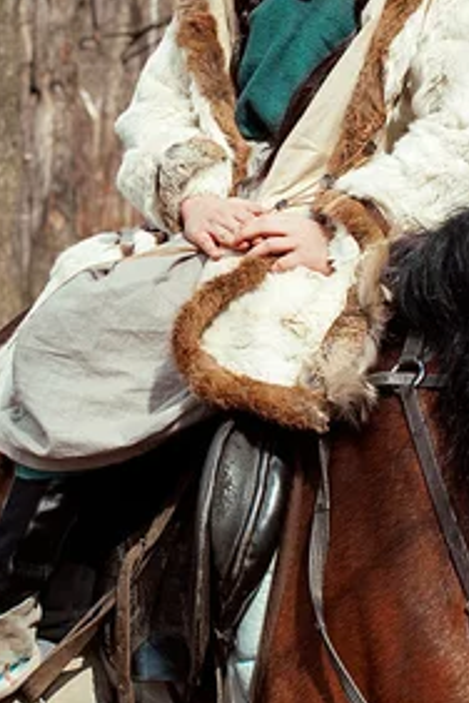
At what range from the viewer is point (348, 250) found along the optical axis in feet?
9.55

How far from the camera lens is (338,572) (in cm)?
283

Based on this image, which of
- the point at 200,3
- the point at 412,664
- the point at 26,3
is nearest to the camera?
the point at 412,664

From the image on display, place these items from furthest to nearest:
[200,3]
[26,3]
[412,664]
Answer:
[26,3], [200,3], [412,664]

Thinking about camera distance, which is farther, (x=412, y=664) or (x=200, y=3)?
(x=200, y=3)

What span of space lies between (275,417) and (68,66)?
12638mm

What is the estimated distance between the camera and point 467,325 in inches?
108

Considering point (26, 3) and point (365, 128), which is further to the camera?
point (26, 3)

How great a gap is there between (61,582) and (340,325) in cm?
83

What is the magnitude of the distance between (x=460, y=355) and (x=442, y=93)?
480 millimetres

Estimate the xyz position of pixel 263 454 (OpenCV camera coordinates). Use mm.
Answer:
(47, 170, 2918)

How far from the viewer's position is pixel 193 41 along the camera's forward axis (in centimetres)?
327

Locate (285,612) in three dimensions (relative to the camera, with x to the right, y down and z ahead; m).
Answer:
(0.08, 0.43, 2.92)

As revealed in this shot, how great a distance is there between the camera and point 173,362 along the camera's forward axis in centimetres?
301

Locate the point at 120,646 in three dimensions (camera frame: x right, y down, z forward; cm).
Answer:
(-20, 51, 308)

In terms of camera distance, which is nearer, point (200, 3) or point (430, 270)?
point (430, 270)

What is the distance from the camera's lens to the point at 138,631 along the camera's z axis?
314 centimetres

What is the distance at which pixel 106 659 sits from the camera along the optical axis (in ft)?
10.7

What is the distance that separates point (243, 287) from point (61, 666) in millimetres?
828

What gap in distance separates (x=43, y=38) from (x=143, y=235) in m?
12.0

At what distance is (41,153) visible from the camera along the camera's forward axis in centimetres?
1528

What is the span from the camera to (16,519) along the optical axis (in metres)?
3.28

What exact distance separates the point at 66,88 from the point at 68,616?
1250 centimetres
